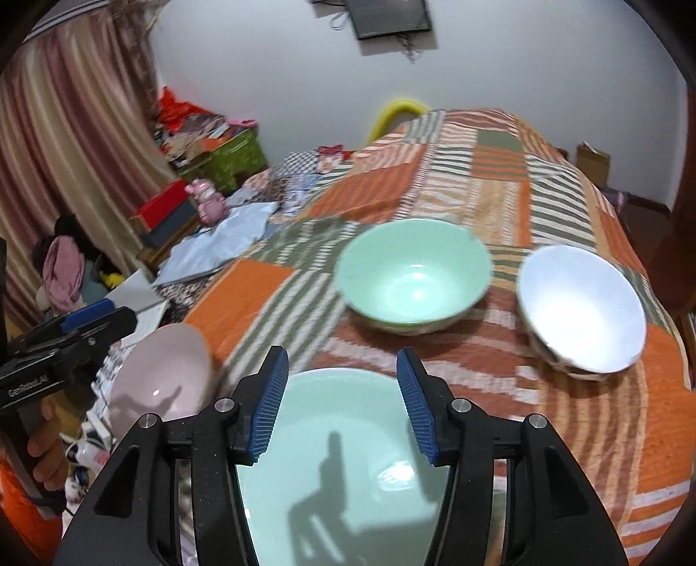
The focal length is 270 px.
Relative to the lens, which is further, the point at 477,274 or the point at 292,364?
the point at 292,364

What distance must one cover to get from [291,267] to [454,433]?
12.74 inches

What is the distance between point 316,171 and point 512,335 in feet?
3.127

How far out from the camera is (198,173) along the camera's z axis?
1399 mm

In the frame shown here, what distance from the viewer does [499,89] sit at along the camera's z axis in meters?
0.938

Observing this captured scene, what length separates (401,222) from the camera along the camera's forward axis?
0.288 metres

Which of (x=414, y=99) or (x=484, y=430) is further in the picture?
(x=414, y=99)

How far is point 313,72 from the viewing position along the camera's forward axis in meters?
1.188

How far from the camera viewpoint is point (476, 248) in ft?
0.764

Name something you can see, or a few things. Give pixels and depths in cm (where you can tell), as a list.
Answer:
- mint green plate (348, 470): 16.0 cm
- green bowl (414, 274): 28.8 cm
- white bowl (580, 308)

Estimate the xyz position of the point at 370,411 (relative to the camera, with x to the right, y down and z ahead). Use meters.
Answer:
(0.022, 0.088, 0.180)

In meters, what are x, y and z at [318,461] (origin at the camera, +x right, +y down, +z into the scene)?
(-0.016, 0.128, 0.170)

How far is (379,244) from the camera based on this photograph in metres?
0.287

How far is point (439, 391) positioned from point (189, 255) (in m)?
0.907

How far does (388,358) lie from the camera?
0.727 feet

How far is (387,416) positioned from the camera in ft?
0.566

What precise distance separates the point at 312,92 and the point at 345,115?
249 millimetres

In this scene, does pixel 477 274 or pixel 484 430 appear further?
pixel 477 274
